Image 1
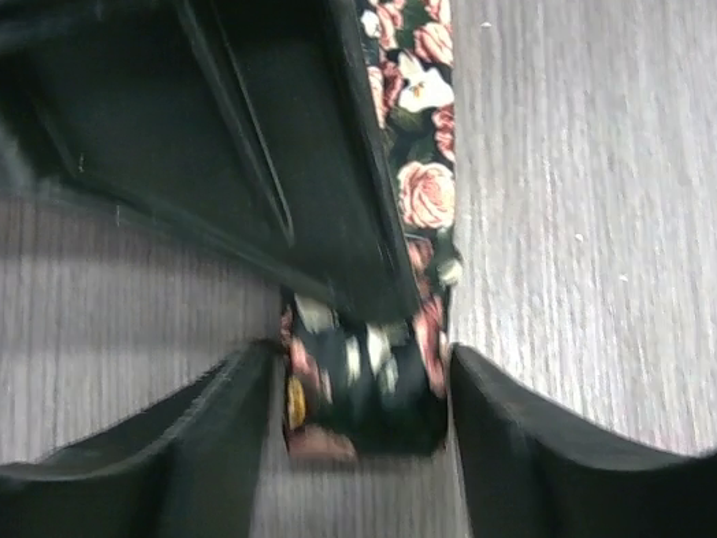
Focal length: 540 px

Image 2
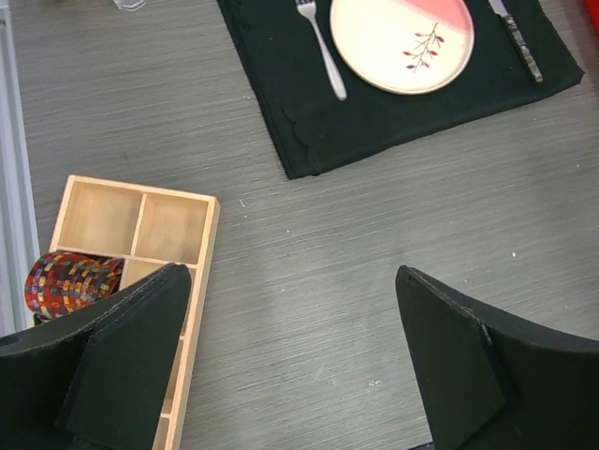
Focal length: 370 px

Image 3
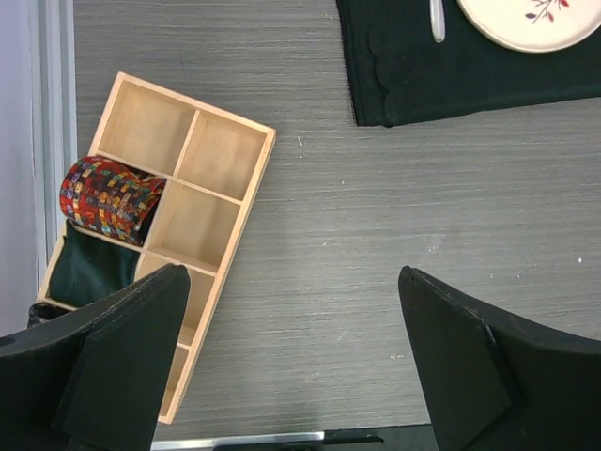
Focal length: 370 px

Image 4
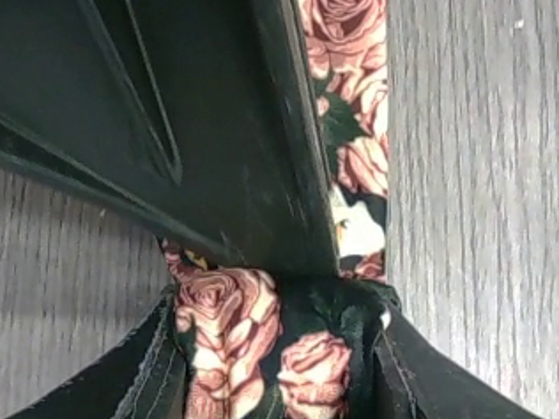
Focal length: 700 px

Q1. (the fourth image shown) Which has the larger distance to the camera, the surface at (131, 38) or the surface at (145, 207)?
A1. The surface at (145, 207).

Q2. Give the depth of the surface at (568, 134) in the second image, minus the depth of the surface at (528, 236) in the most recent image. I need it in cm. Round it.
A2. 38 centimeters.

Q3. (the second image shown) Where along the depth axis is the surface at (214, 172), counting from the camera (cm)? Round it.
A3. 47 centimeters.

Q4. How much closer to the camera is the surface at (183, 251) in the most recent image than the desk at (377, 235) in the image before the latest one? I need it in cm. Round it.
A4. 30 centimeters.

